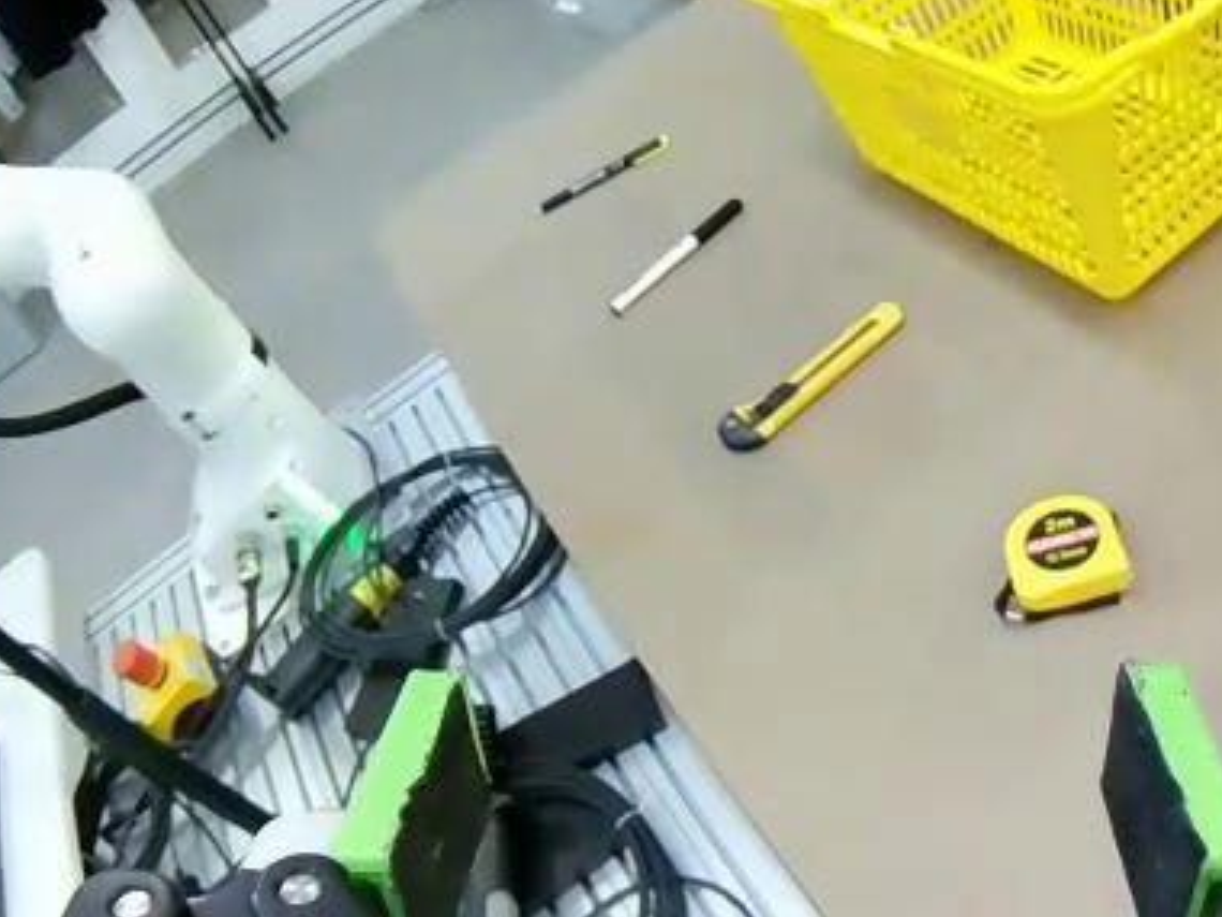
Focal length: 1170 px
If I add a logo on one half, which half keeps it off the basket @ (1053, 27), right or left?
left
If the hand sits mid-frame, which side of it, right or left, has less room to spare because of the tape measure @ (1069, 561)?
right
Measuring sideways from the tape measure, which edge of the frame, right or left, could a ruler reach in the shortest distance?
right
